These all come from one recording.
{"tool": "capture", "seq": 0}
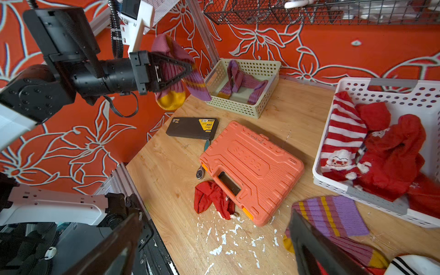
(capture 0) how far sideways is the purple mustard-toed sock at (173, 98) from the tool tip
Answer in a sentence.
The lateral move that lines the hand up with the purple mustard-toed sock at (173, 98) is 10.0 centimeters left.

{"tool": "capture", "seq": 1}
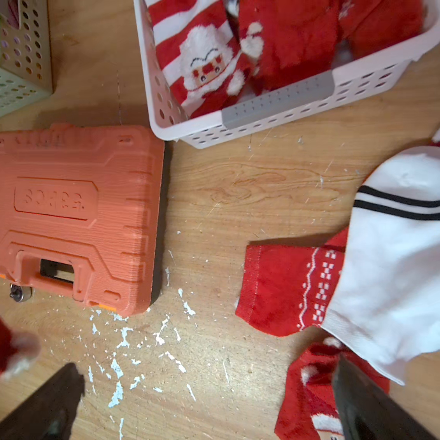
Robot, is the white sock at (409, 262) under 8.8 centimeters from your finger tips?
No.

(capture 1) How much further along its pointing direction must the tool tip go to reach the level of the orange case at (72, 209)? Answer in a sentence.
The fingertips would draw level with the orange case at (72, 209) after a forward move of 21.5 centimeters.

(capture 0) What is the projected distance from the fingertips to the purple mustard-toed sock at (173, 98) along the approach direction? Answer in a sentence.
Along the tool axis, the purple mustard-toed sock at (173, 98) sits beyond the tool tip by 28.6 centimeters.

